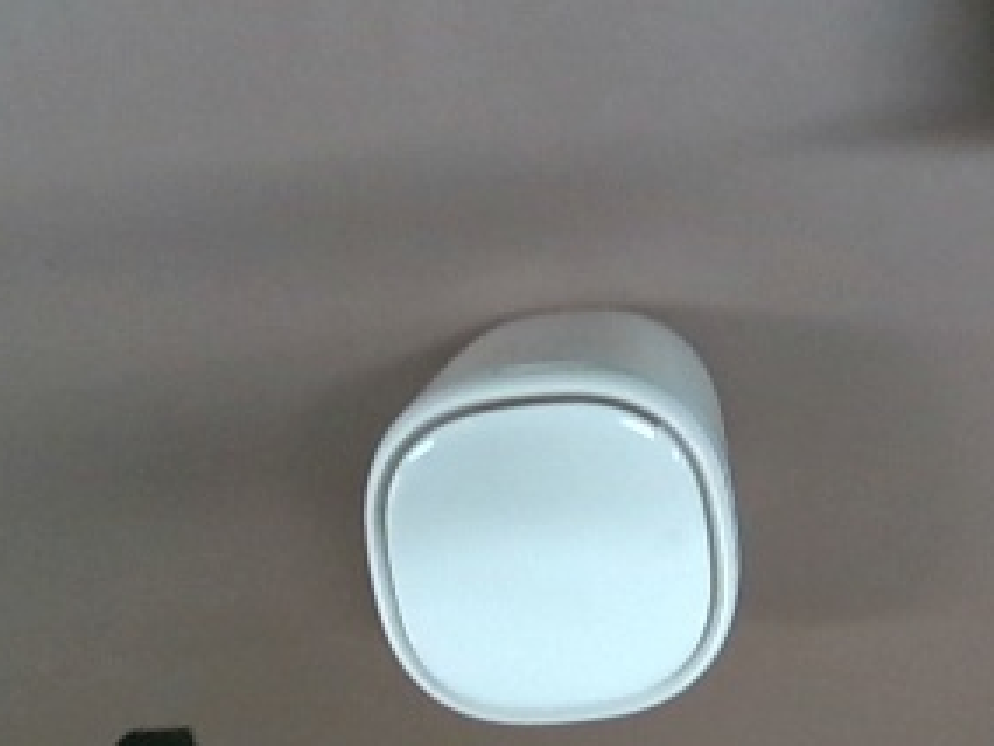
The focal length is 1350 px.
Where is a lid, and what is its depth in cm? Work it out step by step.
Location: (554, 534)
Opposite edges: (376, 560), (726, 560)
Size in pixels = 726 - 376 = 350 px
Actual size ~ 12.7 cm
Distance = focal length * actual size / size in pixels = 1350 * 12.7 / 350 = 49.0 cm
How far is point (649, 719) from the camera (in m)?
0.646
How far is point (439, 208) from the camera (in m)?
0.602
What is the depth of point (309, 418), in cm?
62.2
